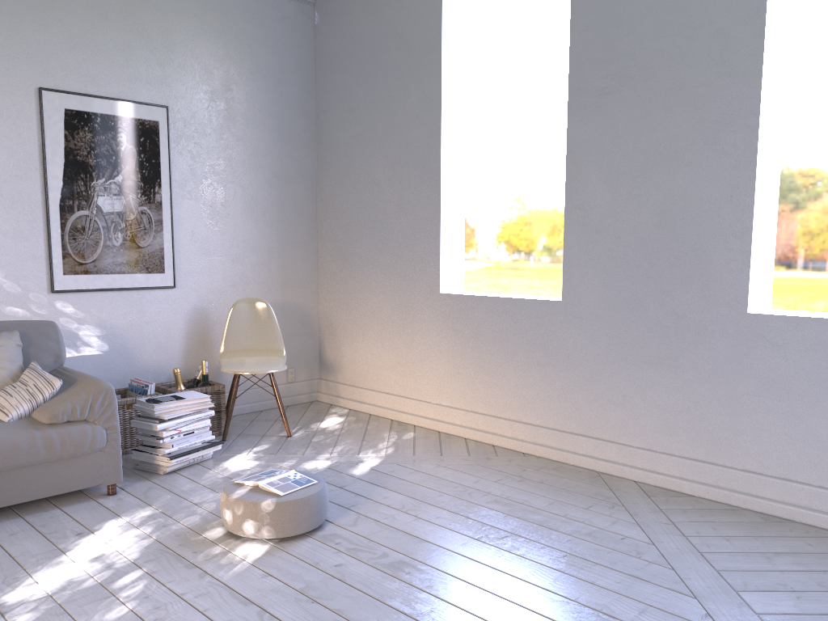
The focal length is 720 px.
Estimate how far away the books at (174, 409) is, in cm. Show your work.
Endpoints: (135, 408), (213, 408)
True size: about 35.5 cm
Apparent size = 213 - 135 = 78 px
Depth = focal length * true size / apparent size = 720 * 35.5 / 78 = 327.7 cm
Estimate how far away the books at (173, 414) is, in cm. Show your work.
Endpoints: (136, 415), (210, 411)
True size: about 33.3 cm
Apparent size = sqrt((210 - 136)^2 + (415 - 411)^2) = 74 px
Depth = focal length * true size / apparent size = 720 * 33.3 / 74 = 324.0 cm
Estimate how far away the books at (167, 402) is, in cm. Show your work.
Endpoints: (136, 406), (208, 395)
True size: about 33.0 cm
Apparent size = sqrt((208 - 136)^2 + (406 - 395)^2) = 73 px
Depth = focal length * true size / apparent size = 720 * 33.0 / 73 = 325.5 cm
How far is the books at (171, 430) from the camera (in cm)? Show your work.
Endpoints: (138, 433), (212, 424)
True size: about 33.6 cm
Apparent size = sqrt((212 - 138)^2 + (433 - 424)^2) = 75 px
Depth = focal length * true size / apparent size = 720 * 33.6 / 75 = 322.6 cm
